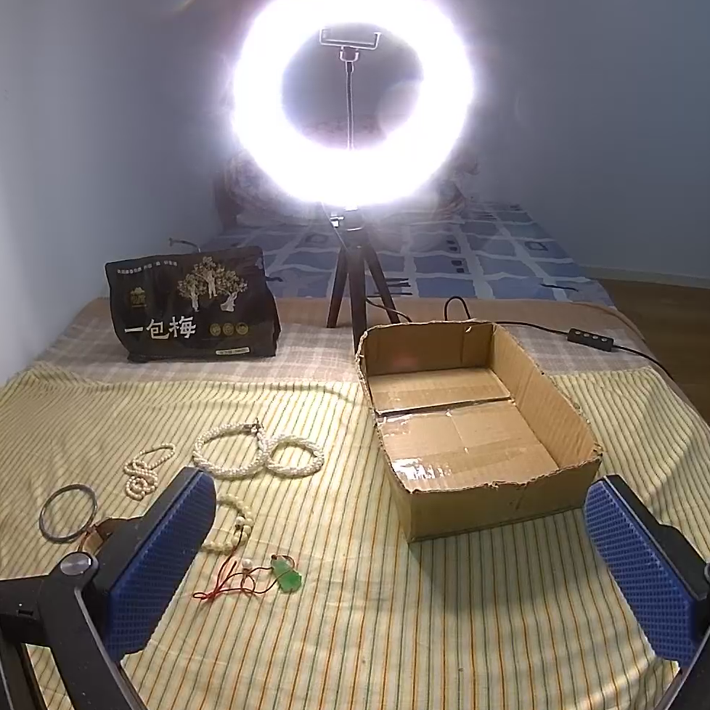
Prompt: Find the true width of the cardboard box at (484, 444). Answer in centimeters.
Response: 18.5

